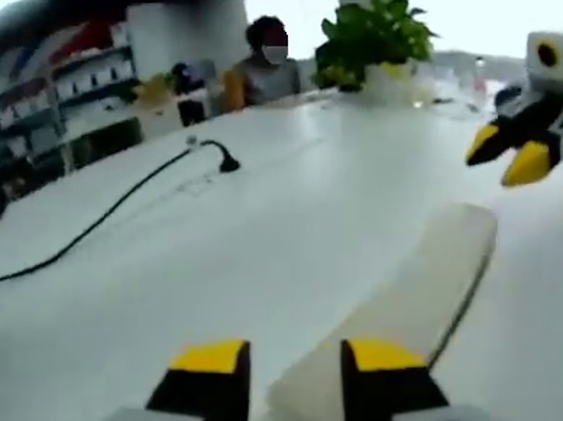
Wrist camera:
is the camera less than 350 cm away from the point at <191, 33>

No

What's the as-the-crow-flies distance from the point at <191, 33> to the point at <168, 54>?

~56 cm

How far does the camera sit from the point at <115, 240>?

~36 cm

